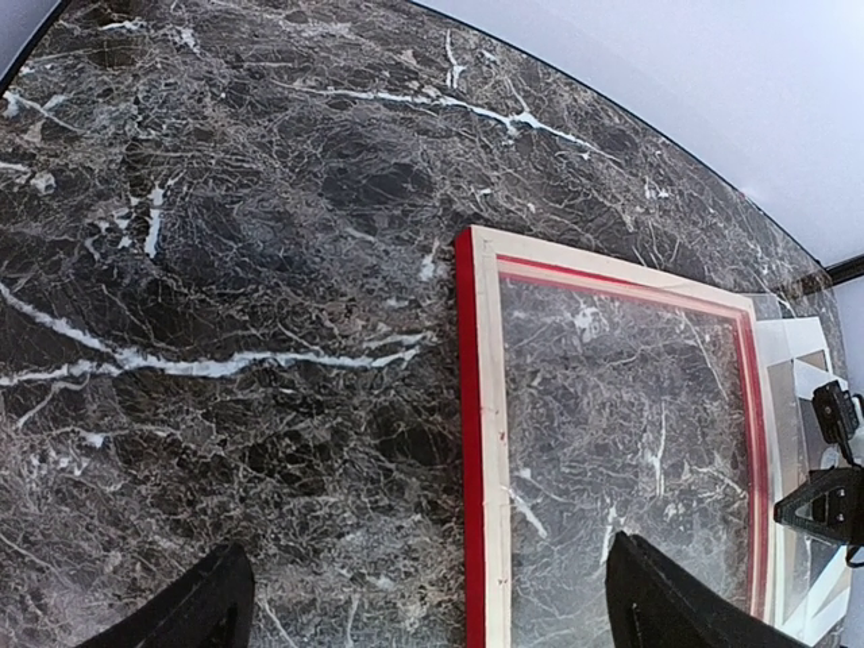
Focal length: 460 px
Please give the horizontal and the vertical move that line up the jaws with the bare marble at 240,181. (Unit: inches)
left 3.9 inches / up 2.6 inches
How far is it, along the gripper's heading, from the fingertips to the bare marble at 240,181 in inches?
6.8 inches
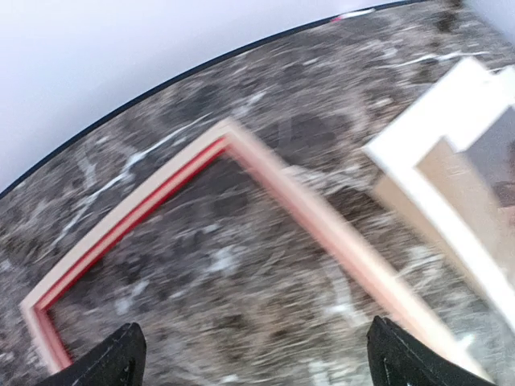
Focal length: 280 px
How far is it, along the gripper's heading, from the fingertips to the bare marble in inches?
4.5 inches
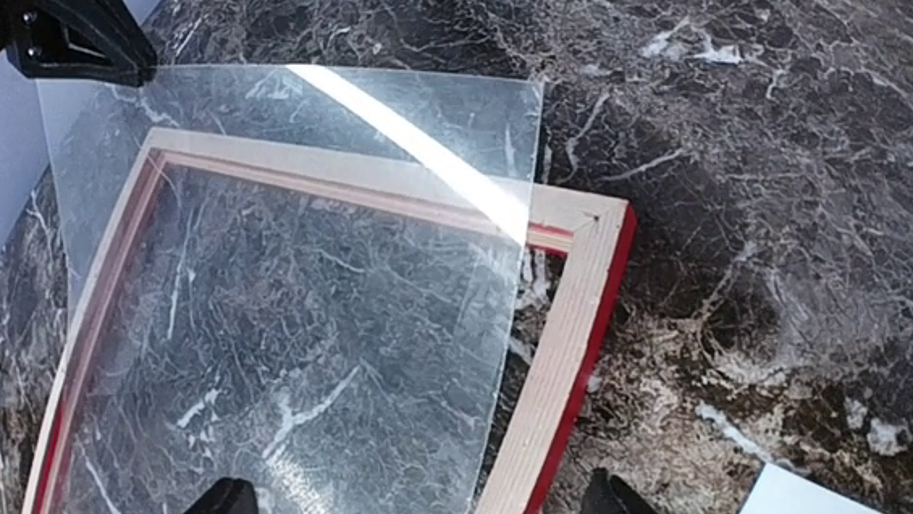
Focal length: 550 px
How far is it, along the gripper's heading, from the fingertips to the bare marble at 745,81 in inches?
5.3 inches
